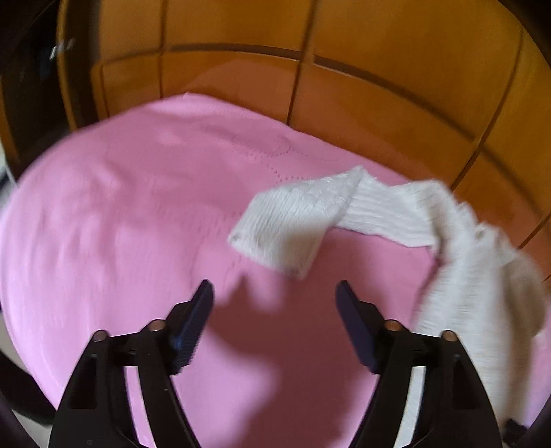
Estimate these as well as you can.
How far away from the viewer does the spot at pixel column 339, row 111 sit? 30.6 centimeters.
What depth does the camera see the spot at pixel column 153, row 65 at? 31.0 centimeters.
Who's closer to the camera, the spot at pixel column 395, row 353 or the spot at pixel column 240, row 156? The spot at pixel column 395, row 353.
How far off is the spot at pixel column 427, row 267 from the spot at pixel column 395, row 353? 17.3 centimeters.
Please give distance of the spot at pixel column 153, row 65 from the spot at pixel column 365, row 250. 53.6 centimeters.
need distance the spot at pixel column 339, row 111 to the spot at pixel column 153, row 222 32.1 centimeters.
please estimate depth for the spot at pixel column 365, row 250 18.6 centimeters.
